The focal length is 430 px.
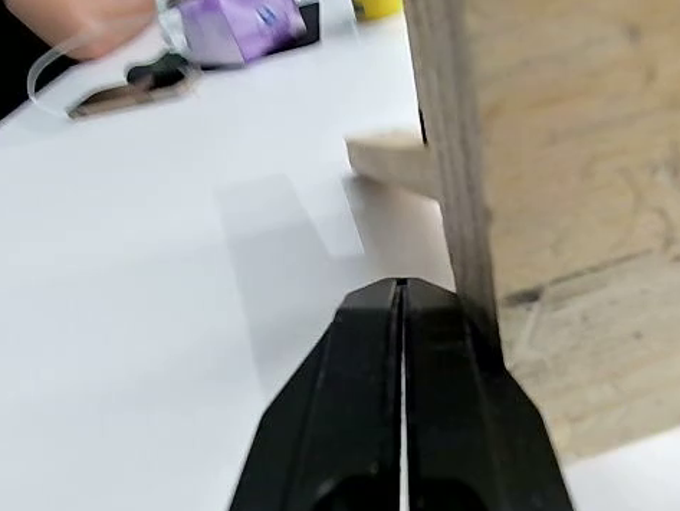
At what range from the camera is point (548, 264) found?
6.1 cm

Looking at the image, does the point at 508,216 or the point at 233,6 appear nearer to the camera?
the point at 508,216

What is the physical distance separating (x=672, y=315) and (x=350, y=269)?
156 mm

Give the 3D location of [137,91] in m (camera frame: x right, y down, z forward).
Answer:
(-0.216, -0.177, 0.508)

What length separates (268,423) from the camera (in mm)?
63

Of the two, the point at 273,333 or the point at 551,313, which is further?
the point at 273,333

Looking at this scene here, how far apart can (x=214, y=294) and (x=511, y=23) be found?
202mm

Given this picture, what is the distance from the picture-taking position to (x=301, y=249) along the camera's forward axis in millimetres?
238

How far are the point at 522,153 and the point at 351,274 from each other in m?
0.160

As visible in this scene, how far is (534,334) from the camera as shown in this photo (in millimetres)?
67

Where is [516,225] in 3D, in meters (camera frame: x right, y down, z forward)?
(0.025, -0.004, 0.059)

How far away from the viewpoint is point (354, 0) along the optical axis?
55.3 cm

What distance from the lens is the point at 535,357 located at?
69 mm

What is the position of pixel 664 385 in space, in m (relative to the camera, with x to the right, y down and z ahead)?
(0.062, 0.025, 0.076)

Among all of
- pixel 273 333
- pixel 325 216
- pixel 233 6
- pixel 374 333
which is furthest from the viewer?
pixel 233 6

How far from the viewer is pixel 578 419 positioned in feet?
0.257

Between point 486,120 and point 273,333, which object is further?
point 273,333

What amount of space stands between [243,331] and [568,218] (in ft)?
0.550

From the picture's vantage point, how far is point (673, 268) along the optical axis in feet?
0.204

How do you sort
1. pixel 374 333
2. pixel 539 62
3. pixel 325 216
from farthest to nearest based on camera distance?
1. pixel 325 216
2. pixel 374 333
3. pixel 539 62

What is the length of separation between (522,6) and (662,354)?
64mm

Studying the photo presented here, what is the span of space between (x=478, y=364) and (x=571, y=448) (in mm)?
39

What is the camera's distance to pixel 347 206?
0.258 metres
